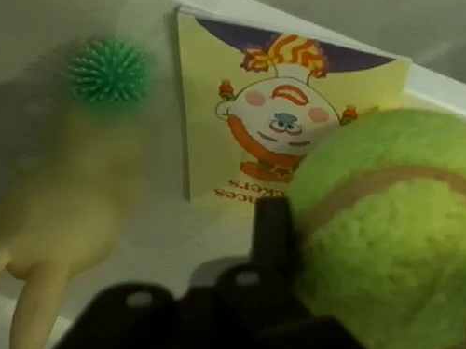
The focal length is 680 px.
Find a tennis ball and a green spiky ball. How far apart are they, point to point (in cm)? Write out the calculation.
Tennis ball: pixel (410, 195), depth ≈ 15.0 cm
Green spiky ball: pixel (108, 70), depth ≈ 30.4 cm
Offset across the image ≈ 11.5 cm
Depth offset = 30.4 - 15.0 = 15.4 cm
Straight-line distance = √(offset across the image² + depth offset²) = √(11.5² + 15.4²) = 19.2 cm
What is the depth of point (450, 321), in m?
0.15
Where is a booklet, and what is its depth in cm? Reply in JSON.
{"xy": [278, 87], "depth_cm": 31.4}
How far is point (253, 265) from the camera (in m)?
0.12
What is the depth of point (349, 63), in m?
0.29
